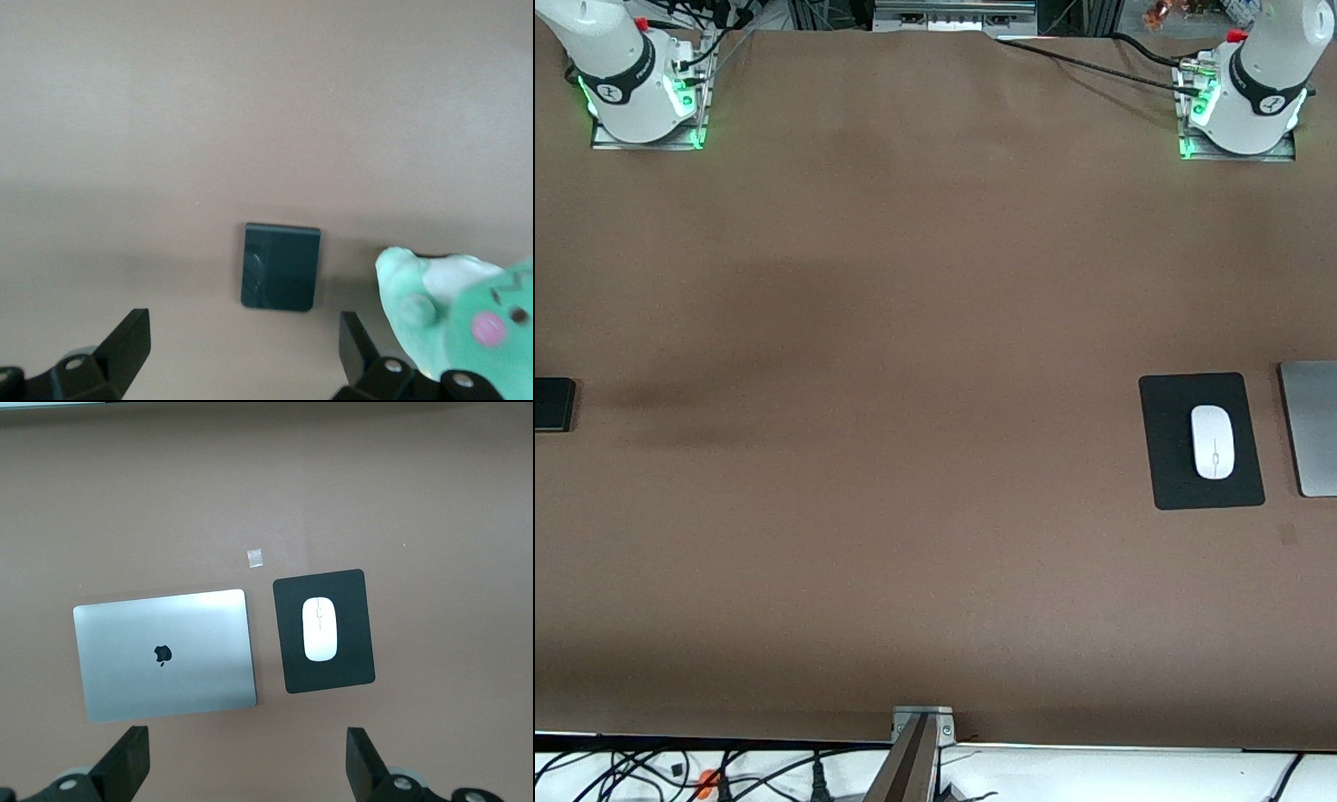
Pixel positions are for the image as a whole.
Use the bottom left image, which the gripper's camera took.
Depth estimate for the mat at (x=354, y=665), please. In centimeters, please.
60.1 cm
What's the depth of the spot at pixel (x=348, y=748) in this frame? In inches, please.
5.7 in
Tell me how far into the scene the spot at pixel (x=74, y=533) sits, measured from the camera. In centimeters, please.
59.5 cm
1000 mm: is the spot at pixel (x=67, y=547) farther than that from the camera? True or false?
false
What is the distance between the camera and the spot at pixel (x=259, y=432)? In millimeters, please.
588 mm
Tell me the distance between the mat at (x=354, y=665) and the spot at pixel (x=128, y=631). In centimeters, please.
40.9 cm
